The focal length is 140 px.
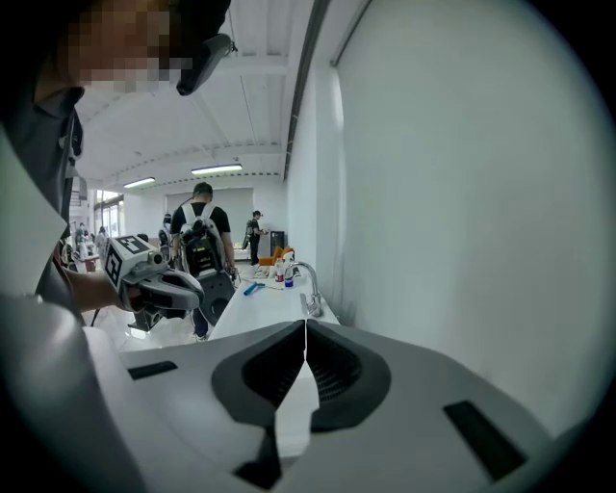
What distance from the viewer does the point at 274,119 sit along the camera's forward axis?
1749 millimetres

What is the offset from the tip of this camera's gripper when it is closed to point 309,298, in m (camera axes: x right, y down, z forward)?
(0.015, 0.250, 0.706)

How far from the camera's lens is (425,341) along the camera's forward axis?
31.3 centimetres

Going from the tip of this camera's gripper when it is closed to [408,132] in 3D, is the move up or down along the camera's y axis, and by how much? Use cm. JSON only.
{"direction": "up", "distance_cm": 41.9}

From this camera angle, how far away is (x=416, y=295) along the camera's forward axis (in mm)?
375

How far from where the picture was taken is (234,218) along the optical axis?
162.76 inches

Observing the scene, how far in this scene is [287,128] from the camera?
1.76 meters

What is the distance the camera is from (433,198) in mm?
307

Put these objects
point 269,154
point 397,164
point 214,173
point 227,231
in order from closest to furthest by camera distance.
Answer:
point 397,164
point 227,231
point 269,154
point 214,173

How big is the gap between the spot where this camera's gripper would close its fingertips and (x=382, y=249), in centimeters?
53.5

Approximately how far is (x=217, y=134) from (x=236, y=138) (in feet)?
1.14

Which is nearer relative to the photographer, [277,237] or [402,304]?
[402,304]

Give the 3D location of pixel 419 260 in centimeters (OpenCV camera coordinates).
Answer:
(33.2, 4.4, 37.0)

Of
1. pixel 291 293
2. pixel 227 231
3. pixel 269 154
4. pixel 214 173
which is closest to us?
pixel 291 293

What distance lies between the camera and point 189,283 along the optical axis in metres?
0.20

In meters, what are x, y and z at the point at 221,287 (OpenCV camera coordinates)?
(-0.695, 0.335, 1.044)

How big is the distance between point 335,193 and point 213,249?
984mm

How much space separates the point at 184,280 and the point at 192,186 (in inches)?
192.45

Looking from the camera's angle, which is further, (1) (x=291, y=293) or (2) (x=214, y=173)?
(2) (x=214, y=173)

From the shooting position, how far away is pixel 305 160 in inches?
43.89

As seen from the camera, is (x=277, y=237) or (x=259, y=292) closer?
(x=259, y=292)

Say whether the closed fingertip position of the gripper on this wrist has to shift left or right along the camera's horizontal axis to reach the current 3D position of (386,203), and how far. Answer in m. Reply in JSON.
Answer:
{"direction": "right", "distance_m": 0.307}

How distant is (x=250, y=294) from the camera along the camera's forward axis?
0.88 meters

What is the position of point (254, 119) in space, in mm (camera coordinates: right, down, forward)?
(-803, -1895, 1693)

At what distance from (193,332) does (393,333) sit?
187.7 cm

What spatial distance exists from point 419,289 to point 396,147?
1.580ft

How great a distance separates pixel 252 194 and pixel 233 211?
0.80m
